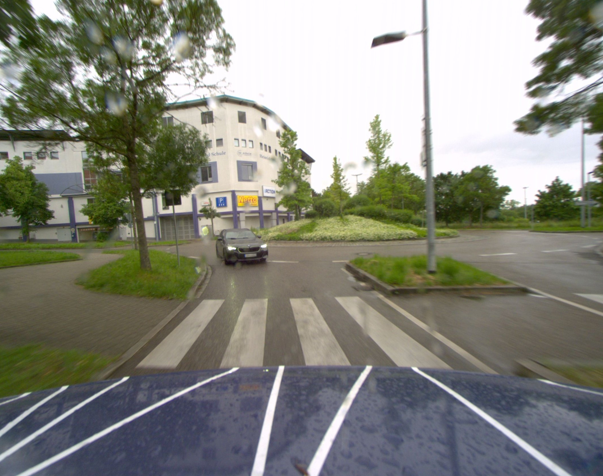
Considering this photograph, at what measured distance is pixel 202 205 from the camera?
43.4 metres

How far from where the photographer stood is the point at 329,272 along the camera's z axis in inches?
347

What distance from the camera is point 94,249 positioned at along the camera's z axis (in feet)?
83.3

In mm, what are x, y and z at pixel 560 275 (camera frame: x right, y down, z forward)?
(6928, 998, 7549)

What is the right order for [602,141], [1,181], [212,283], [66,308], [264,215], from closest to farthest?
[66,308], [212,283], [602,141], [1,181], [264,215]

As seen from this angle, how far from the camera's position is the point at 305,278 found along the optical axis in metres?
8.06

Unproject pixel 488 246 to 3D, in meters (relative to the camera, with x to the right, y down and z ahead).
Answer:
(9.46, 0.41, 13.98)

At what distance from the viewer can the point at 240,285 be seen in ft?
25.0

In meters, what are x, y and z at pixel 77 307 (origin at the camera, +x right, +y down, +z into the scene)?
(-5.02, 1.54, 5.43)

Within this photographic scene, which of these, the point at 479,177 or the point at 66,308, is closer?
the point at 66,308

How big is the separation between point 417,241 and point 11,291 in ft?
59.4

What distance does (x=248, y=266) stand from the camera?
36.5 ft

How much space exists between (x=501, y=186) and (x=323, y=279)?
34516mm

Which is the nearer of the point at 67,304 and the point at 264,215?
the point at 67,304

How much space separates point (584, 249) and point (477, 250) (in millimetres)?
4283

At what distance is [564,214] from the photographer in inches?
1931

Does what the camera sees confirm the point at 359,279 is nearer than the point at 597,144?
Yes

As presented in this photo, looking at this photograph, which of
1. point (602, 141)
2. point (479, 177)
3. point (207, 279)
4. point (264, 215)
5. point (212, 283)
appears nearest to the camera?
point (212, 283)

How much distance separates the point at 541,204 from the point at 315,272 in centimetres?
6057

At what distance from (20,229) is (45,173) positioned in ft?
33.6

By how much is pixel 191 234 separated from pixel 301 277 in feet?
140

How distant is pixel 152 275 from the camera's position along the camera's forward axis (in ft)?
25.2

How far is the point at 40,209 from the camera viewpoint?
118ft
